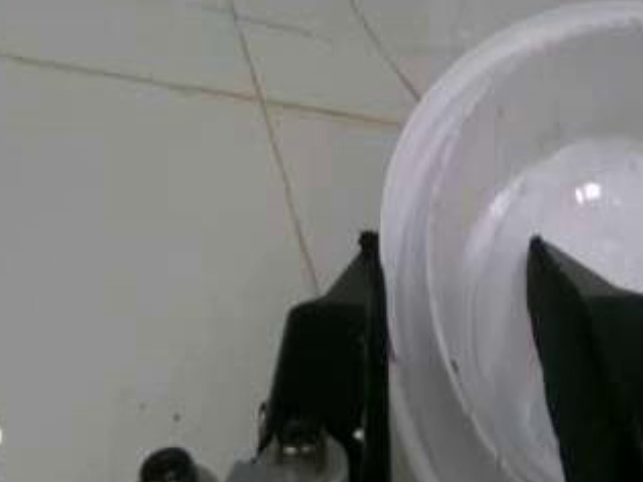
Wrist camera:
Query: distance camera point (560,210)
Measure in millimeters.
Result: Roughly 177 mm.
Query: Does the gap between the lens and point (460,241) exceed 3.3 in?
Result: Yep.
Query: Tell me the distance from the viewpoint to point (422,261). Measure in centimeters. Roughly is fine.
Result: Roughly 16 cm.
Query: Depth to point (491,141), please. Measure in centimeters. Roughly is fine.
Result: Roughly 17 cm.
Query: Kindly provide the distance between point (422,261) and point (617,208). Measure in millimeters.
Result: Roughly 61 mm.
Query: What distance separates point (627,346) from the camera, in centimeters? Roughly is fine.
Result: Roughly 10 cm.
